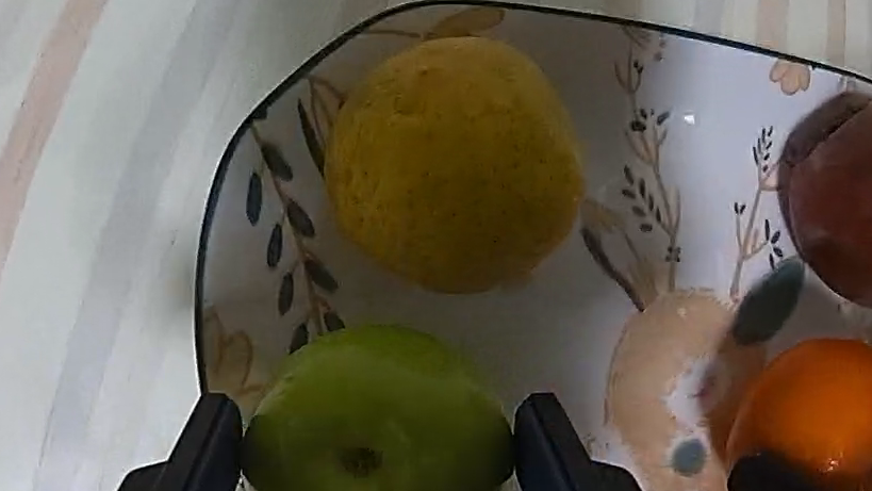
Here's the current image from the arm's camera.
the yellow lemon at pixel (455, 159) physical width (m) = 0.053
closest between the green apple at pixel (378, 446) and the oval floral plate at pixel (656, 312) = green apple
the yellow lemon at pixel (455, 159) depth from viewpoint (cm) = 12.4
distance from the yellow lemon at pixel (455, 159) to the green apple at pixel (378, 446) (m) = 0.055
